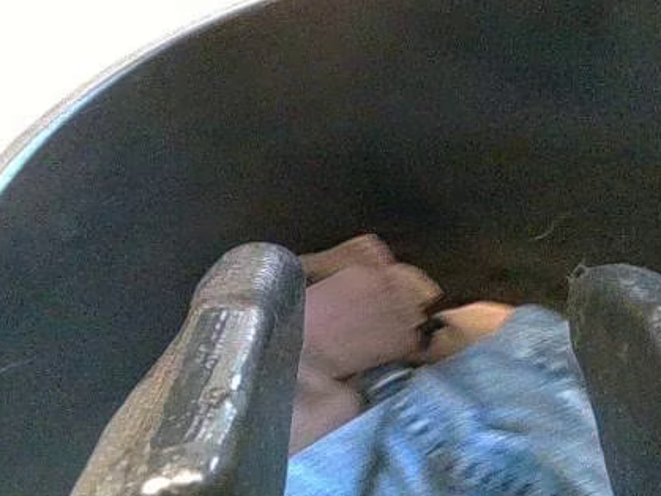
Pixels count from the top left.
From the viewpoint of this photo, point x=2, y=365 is 17.2cm away.
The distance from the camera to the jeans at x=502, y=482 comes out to 22.7cm.
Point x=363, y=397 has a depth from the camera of 28.6cm.
